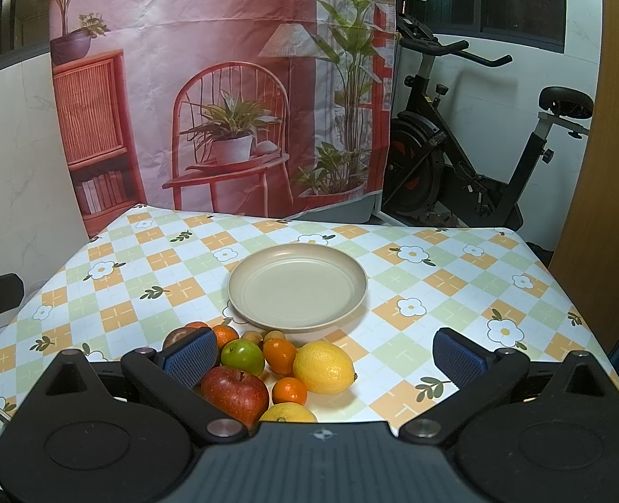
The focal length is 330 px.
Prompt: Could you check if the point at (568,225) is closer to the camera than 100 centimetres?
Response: Yes

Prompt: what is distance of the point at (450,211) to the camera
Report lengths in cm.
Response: Roughly 142.1 centimetres.

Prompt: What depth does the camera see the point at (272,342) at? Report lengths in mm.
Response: Roughly 359 millimetres.

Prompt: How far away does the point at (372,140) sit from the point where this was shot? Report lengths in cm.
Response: Estimated at 136.2 centimetres.

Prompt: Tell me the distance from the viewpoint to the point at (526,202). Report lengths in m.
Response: 1.302 metres.

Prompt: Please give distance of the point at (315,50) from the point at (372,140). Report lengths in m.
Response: That's roughly 0.475 metres.

